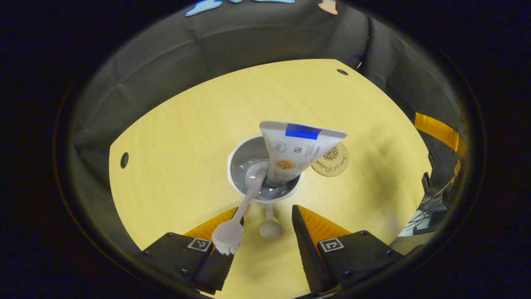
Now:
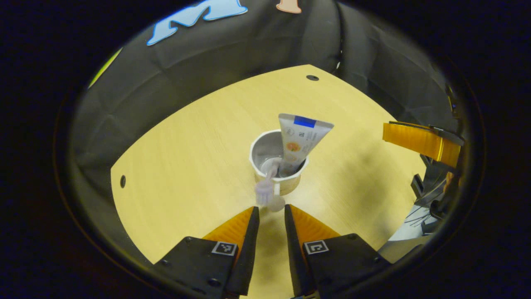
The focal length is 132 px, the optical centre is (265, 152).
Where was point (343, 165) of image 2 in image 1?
[366, 155]
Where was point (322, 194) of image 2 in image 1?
[348, 181]
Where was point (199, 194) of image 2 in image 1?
[212, 176]
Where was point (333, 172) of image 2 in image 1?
[358, 160]
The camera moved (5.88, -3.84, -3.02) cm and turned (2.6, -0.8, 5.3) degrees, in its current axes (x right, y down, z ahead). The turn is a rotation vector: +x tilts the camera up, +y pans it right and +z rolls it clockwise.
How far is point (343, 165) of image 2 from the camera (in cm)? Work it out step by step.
Same point in image 1: (366, 155)
Lens distortion: too large to triangulate
Estimated depth ≈ 28.2 cm
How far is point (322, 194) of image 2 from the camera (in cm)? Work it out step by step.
Same point in image 1: (348, 181)
Lens distortion: too large to triangulate
Estimated depth ≈ 25.3 cm
